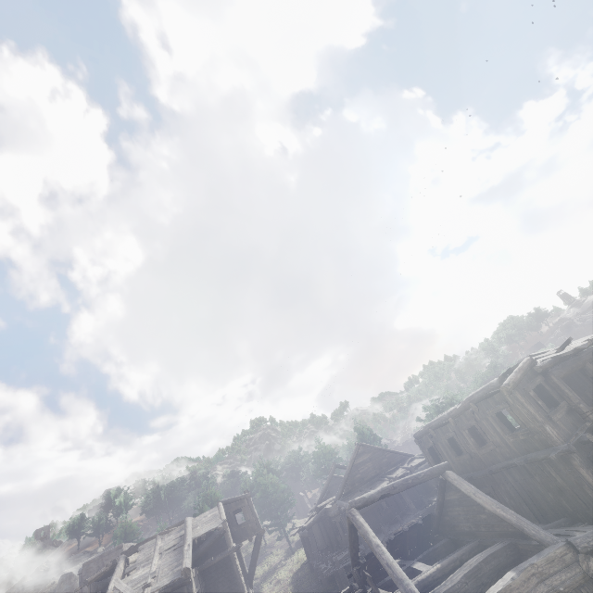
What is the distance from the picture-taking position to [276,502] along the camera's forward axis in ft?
127

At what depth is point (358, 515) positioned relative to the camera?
1239 cm

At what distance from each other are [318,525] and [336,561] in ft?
39.6

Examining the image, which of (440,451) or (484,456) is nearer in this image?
(484,456)

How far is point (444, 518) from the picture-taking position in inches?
571

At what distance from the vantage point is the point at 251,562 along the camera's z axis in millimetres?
21812

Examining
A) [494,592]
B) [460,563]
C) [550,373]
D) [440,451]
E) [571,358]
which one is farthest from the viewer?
[440,451]

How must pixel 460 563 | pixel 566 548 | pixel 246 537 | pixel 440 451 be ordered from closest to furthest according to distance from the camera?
pixel 566 548, pixel 460 563, pixel 440 451, pixel 246 537

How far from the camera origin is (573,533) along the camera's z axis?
990 cm

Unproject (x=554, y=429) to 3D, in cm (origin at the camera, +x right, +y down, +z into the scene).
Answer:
(1007, 519, 1157)

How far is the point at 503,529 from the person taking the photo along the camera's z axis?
434 inches

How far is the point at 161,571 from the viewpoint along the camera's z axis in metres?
18.1

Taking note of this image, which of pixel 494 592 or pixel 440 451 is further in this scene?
pixel 440 451

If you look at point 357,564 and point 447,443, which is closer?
point 357,564

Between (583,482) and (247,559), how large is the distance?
49.8 metres

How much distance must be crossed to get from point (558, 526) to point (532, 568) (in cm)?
384

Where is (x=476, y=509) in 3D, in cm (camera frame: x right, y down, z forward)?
(741, 875, 1220)

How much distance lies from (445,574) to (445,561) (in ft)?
1.25

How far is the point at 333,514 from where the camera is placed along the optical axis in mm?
25484

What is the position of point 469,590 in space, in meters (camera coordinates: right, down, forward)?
(5.66, 9.64, 9.71)

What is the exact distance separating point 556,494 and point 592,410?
363 cm

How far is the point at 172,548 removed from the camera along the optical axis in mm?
20125

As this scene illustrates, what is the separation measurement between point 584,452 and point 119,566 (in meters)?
27.3
